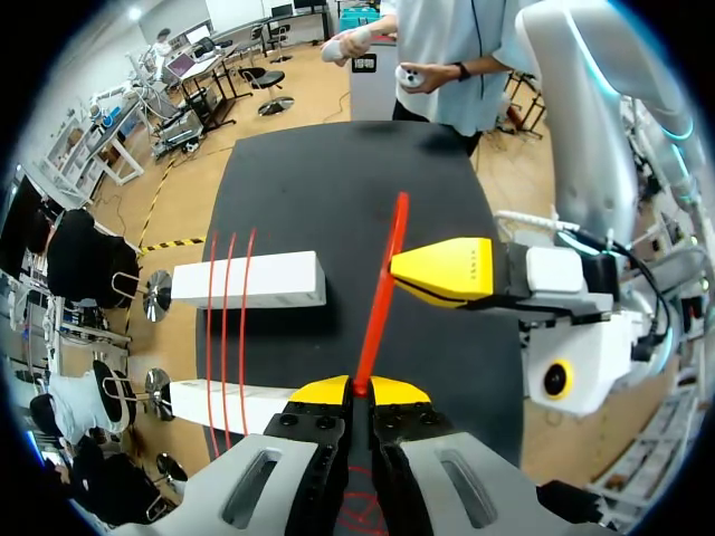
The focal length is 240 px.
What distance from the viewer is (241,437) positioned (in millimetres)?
349

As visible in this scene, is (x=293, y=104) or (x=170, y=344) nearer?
(x=170, y=344)

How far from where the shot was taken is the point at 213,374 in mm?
385

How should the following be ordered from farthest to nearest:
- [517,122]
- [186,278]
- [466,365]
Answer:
[517,122], [466,365], [186,278]

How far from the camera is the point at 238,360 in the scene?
39.8 cm

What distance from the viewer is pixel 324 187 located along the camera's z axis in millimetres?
519

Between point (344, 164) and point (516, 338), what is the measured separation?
22.37 inches

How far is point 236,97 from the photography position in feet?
6.15

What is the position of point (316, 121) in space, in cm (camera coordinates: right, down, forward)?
(-39.9, -134.5, 170.9)

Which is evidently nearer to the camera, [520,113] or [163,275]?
[163,275]

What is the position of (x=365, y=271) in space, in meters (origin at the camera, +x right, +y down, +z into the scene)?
(0.006, -0.008, 0.456)

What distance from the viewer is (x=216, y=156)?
1611mm

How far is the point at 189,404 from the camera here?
26.5 centimetres

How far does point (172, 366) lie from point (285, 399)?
1459 mm

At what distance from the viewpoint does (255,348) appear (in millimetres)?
407

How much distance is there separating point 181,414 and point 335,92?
267.4 cm

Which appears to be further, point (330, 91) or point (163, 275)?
point (330, 91)

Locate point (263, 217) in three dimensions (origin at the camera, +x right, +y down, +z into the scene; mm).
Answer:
(-227, -134, 494)

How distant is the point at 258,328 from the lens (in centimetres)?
41.9

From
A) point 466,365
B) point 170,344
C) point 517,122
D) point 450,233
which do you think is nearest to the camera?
point 466,365

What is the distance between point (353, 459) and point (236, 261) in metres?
0.41

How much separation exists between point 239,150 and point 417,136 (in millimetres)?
529

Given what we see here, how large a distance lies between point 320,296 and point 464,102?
2.259ft
